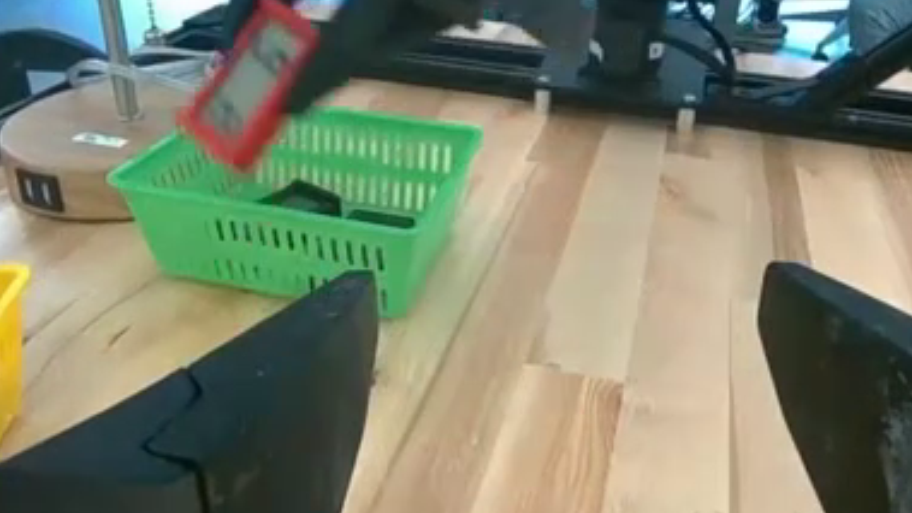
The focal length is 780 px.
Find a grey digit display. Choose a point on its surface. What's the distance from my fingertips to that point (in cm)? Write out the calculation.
Where the fingertips would meet: at (580, 298), depth: about 11.0 cm
Grey digit display: at (270, 54), depth: about 29.2 cm
Forward = object depth - fingertip depth = 29.2 - 11.0 = 18.2 cm
Right of the fingertips: about -9.9 cm
Down from the fingertips: about -5.9 cm
Distance = sqrt(forward^2 + right^2 + down^2) = sqrt(18.2^2 + (-9.9)^2 + (-5.9)^2) = 21.5 cm
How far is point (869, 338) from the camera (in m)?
0.081
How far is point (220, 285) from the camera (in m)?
0.379
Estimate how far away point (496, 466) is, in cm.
29.0
